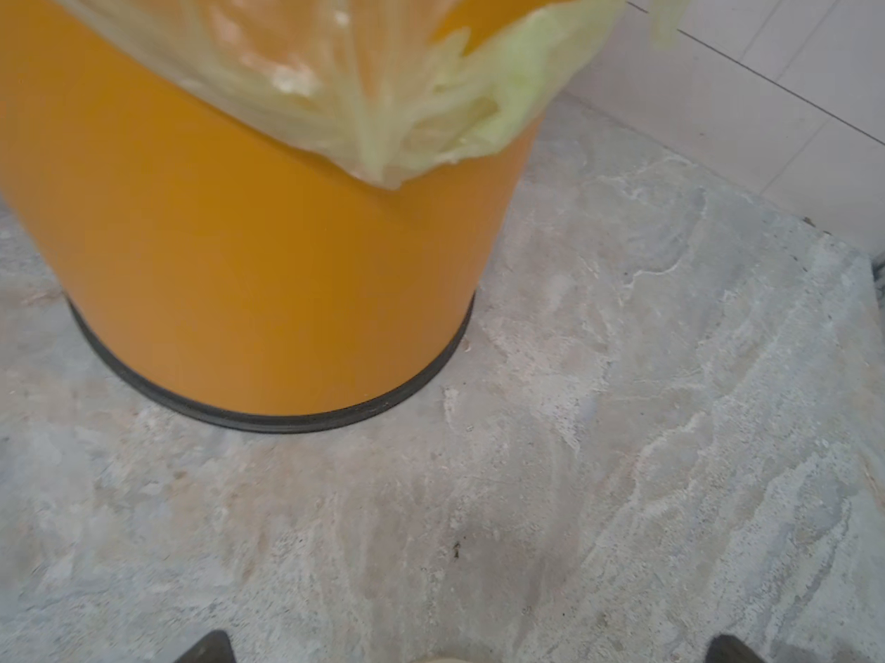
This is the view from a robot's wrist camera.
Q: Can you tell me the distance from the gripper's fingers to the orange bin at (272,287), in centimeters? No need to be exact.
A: My estimate: 12 cm.
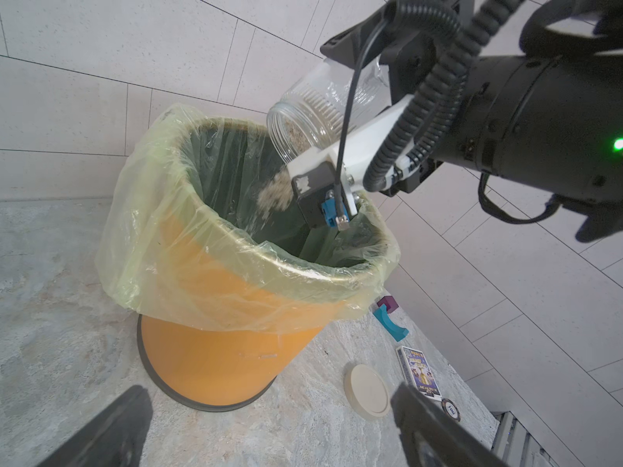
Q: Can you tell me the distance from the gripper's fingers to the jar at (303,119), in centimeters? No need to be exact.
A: My estimate: 18 cm.
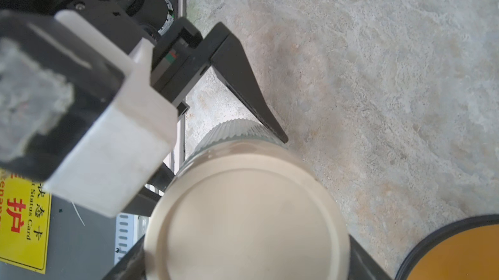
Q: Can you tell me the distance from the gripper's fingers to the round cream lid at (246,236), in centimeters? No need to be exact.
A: My estimate: 2 cm.
